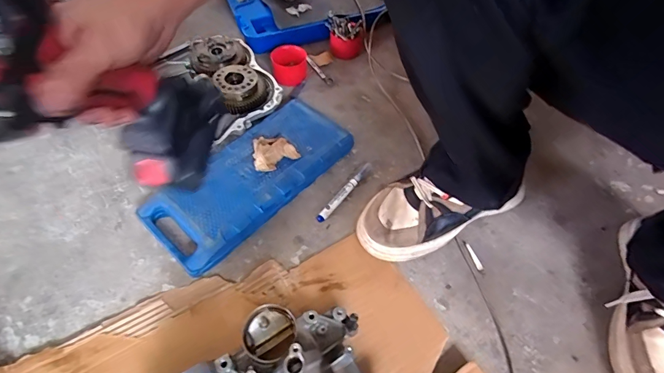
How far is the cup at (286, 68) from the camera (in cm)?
69.2
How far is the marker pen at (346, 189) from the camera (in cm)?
54.9
